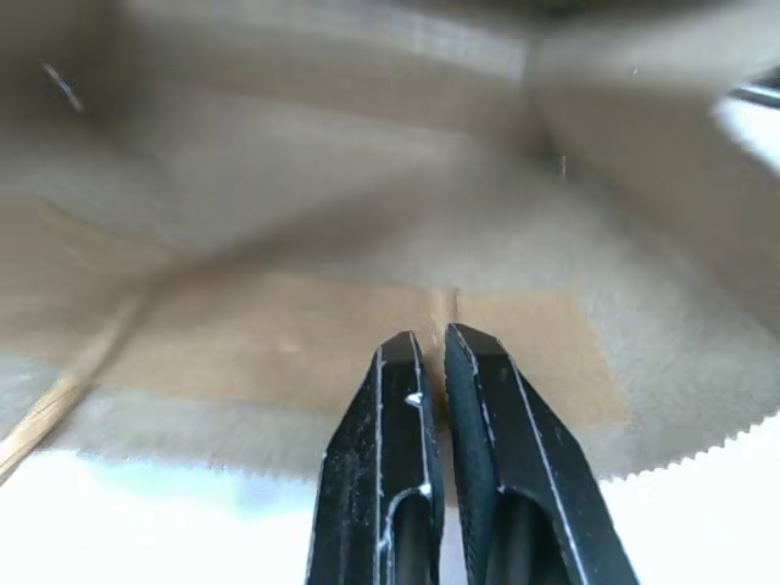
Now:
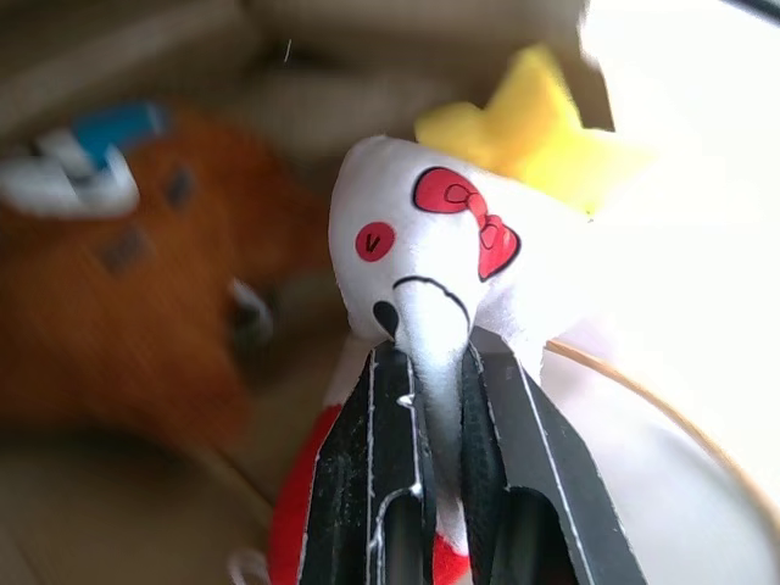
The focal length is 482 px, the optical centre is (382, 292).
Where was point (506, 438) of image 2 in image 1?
on the gripper
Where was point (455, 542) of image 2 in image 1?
out of view
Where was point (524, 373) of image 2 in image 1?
on the gripper
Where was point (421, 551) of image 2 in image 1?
on the gripper
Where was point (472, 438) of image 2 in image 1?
on the gripper
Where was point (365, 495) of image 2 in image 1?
on the gripper
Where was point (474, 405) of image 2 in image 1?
on the gripper
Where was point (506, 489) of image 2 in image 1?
on the gripper
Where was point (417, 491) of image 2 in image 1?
on the gripper
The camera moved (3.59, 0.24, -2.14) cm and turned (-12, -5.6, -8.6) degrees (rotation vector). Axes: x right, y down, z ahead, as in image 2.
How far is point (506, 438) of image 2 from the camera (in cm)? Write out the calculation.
Same point in image 1: it moves with the camera, so can't triangulate
Estimated depth ≈ 6.5 cm
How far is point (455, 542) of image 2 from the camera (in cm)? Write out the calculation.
Same point in image 1: out of view, so can't triangulate
Estimated depth ≈ 8.3 cm
